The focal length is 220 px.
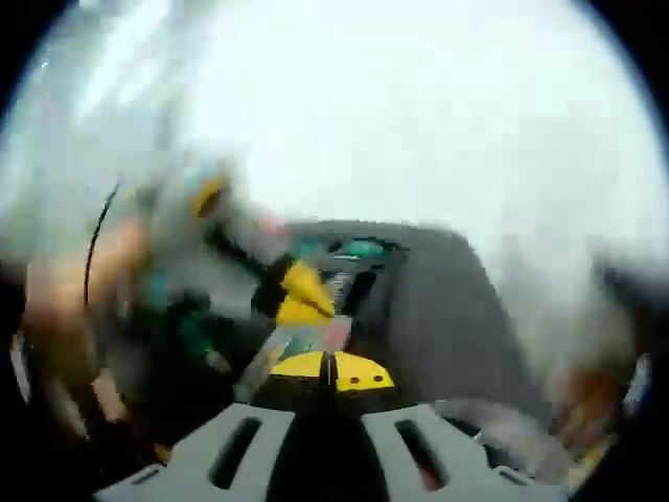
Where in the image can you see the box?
[299,345]

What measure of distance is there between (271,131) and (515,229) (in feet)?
3.05

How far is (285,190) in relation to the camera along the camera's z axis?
0.83 meters

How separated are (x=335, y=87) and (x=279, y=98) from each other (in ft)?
0.76

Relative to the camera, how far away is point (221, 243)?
0.14m

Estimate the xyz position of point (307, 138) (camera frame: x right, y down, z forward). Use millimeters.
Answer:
(-87, -393, 706)

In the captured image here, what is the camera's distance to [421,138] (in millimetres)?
548

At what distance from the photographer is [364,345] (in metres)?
0.19

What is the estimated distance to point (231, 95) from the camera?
0.76 metres

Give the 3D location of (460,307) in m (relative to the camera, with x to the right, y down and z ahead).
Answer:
(0.174, 0.079, 0.258)

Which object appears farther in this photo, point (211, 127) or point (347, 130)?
point (211, 127)

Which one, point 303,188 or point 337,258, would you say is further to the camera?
point 303,188

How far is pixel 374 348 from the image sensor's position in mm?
190

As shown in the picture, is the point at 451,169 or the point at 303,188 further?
the point at 303,188

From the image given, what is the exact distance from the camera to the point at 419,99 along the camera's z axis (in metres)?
0.50

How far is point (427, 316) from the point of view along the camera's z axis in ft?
0.79

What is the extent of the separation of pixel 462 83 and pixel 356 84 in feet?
1.09

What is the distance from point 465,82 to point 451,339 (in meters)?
0.66
